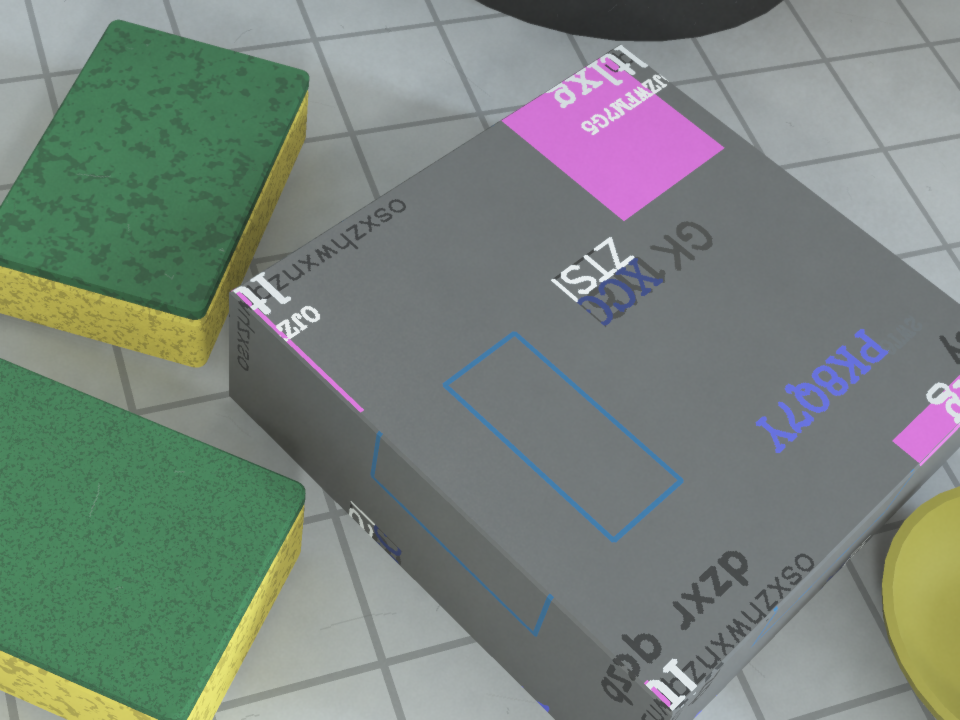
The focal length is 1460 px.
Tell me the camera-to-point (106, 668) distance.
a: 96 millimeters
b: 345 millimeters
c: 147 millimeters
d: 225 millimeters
b
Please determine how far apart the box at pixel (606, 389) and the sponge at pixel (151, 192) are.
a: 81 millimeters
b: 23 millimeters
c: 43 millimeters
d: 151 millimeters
d
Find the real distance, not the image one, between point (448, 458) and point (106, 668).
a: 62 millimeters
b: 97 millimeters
b
